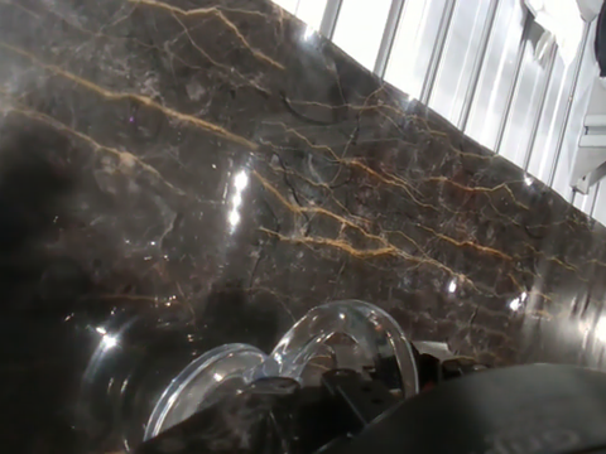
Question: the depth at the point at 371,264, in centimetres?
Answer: 33.5 centimetres

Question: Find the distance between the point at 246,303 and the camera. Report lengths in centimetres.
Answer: 27.7 centimetres

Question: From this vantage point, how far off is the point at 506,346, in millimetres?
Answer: 454 millimetres

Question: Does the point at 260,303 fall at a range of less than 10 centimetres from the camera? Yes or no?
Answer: No

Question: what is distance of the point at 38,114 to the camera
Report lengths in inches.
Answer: 8.0 inches

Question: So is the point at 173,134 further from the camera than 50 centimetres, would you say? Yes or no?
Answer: No

